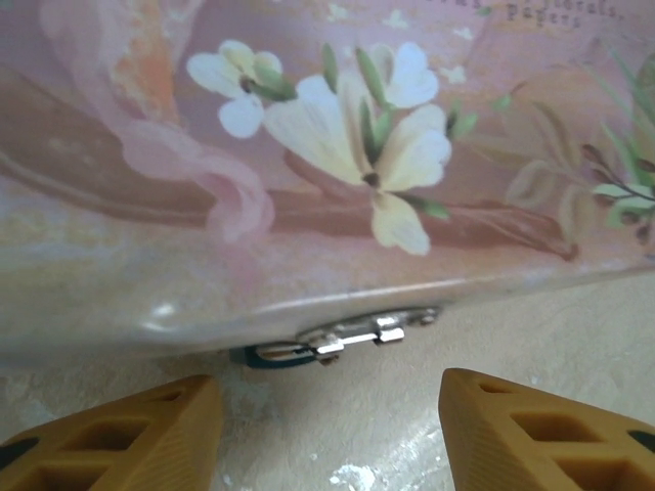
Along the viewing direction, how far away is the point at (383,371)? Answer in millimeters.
approx. 138 mm

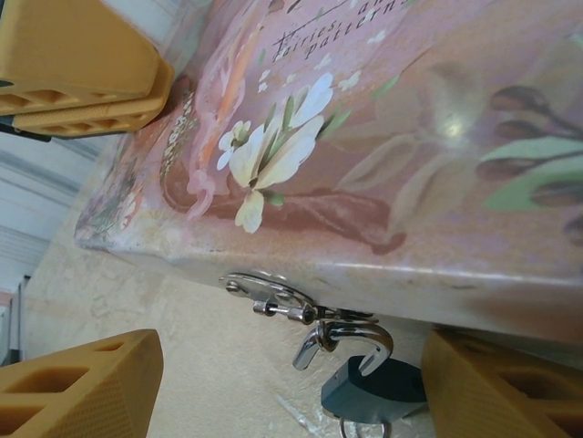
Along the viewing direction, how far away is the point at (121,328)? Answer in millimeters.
approx. 279 mm

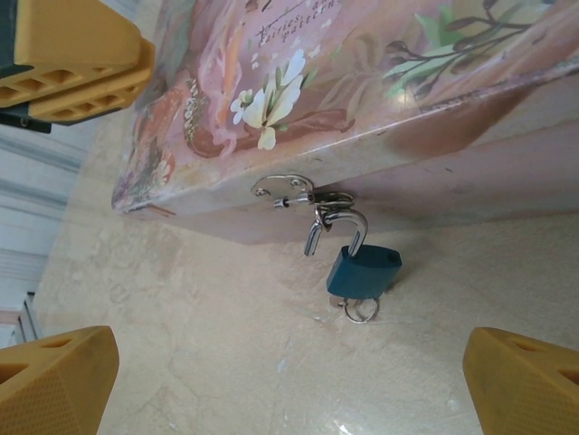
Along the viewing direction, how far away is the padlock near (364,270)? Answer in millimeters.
approx. 139 mm

